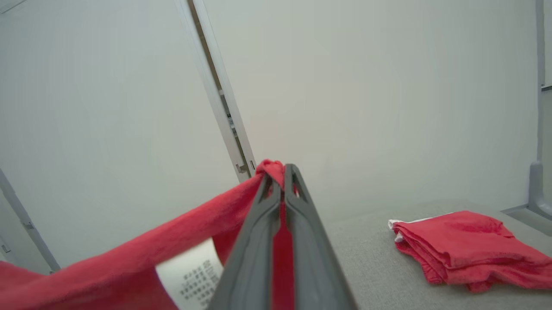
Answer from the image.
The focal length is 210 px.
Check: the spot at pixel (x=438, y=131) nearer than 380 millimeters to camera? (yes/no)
no
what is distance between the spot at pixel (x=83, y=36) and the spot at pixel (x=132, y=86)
218 millimeters
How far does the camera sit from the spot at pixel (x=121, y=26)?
649 millimeters
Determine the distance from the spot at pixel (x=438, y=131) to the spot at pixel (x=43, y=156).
1431 millimeters
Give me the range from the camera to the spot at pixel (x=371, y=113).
694 millimeters
